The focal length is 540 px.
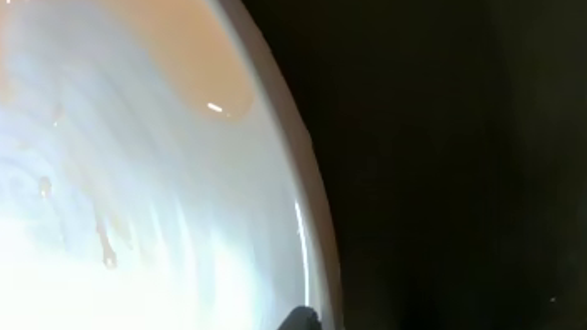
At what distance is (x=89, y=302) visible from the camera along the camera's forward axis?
12.7 centimetres

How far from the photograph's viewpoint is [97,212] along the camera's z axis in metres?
0.118

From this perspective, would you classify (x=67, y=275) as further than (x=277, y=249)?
Yes

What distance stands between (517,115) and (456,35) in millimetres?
15

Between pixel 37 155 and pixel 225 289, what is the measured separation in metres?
0.050

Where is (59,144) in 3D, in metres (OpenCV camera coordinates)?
(-0.047, -0.004, 0.116)

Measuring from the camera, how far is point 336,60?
0.295 ft

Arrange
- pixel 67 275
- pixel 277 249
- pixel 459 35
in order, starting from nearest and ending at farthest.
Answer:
pixel 459 35, pixel 277 249, pixel 67 275

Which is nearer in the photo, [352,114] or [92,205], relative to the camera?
[352,114]

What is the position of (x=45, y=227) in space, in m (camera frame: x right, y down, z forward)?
(-0.054, 0.014, 0.126)

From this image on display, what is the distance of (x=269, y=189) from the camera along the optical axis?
9.7cm

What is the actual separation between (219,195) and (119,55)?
0.104 ft

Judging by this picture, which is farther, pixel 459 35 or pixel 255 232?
pixel 255 232

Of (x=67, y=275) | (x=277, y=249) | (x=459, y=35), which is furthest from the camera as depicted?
(x=67, y=275)

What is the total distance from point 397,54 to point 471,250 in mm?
35

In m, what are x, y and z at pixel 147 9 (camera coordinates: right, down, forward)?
(-0.026, -0.028, 0.098)

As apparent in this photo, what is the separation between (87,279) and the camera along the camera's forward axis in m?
0.125

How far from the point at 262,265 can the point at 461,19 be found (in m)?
0.056

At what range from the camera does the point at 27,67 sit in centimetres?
11.4

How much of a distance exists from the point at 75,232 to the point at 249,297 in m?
0.043

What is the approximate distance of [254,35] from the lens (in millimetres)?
94

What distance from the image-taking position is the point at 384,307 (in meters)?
0.100

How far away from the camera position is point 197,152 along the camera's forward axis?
0.332 feet
